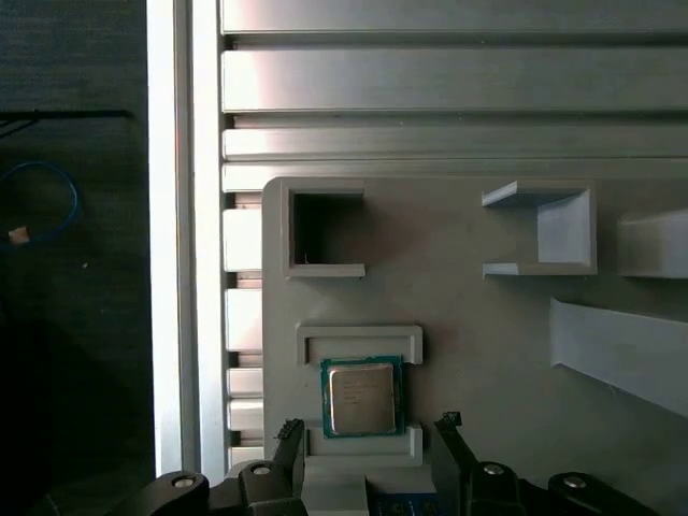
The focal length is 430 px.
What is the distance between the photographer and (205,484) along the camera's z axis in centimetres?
10.5

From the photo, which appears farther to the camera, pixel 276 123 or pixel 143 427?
pixel 143 427

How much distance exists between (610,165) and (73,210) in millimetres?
1184

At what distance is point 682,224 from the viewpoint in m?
0.175

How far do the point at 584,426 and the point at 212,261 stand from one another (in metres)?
0.204

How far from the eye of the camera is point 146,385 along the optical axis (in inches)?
41.66

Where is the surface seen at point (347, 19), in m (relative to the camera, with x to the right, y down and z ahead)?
(0.003, -0.124, 0.215)

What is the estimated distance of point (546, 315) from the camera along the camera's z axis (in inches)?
8.24

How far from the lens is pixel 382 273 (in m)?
0.208

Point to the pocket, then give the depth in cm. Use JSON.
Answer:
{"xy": [361, 342], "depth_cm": 20.0}

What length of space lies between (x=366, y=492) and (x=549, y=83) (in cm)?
22.2

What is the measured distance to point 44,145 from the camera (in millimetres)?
1071

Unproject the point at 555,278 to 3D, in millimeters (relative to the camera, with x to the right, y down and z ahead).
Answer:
(105, 7, 209)

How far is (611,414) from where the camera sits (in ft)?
0.692

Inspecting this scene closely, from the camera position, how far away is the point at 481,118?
218mm

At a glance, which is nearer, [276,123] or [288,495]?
[288,495]

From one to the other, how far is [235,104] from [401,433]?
0.179 metres

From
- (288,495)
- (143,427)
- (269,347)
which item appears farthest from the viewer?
(143,427)
